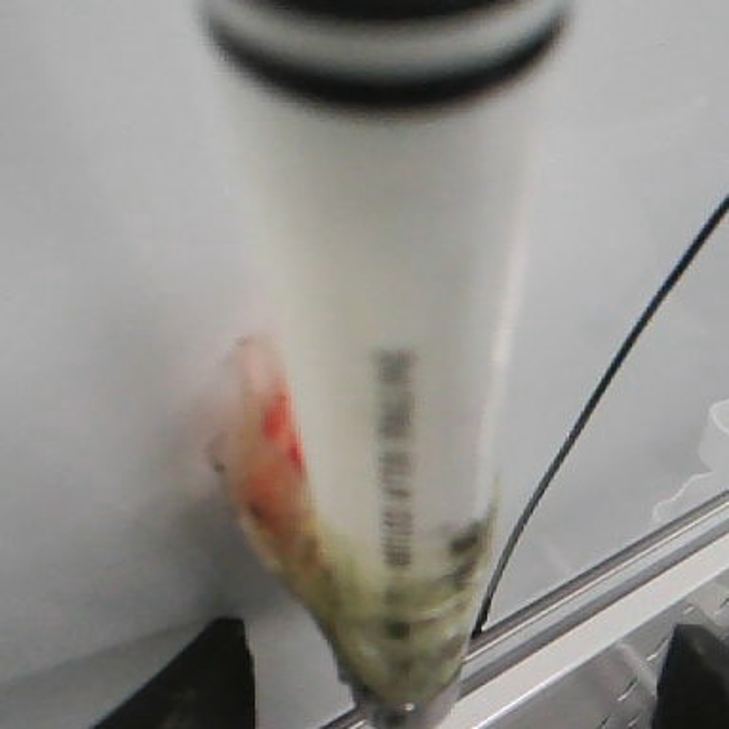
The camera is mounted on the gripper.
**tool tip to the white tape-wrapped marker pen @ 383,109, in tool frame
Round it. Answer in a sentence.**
The gripper-frame move from the fingertips to the white tape-wrapped marker pen @ 383,109 is 0 inches to the left, 3 inches up and 1 inch back.

